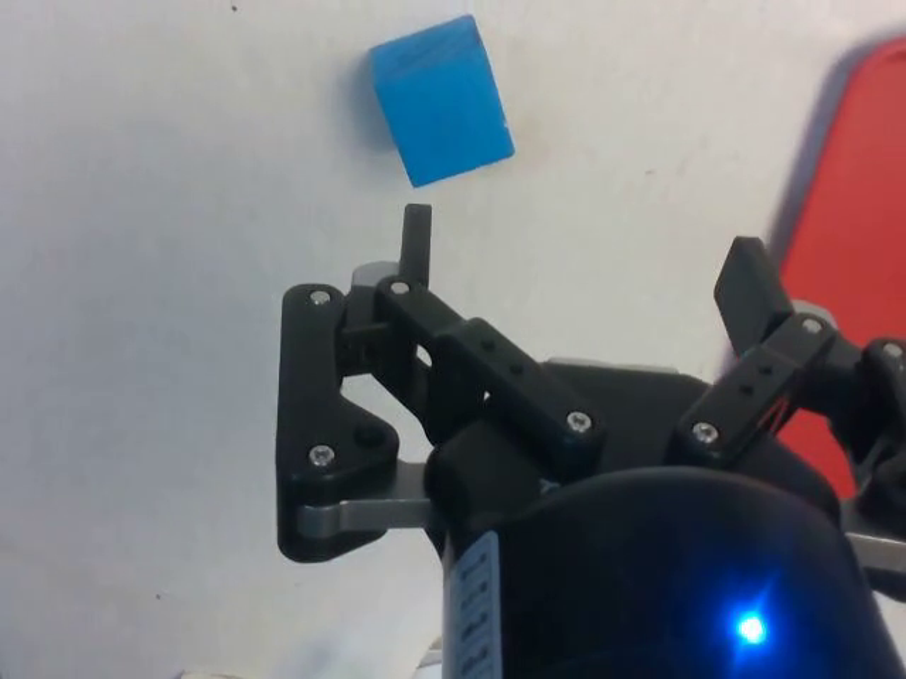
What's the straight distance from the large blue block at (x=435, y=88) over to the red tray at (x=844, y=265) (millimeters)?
It comes to 262 millimeters.

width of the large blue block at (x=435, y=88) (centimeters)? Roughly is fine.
I'd say 5 centimeters.

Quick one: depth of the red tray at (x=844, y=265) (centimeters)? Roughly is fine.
About 48 centimeters.

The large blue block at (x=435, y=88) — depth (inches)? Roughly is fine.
14 inches.

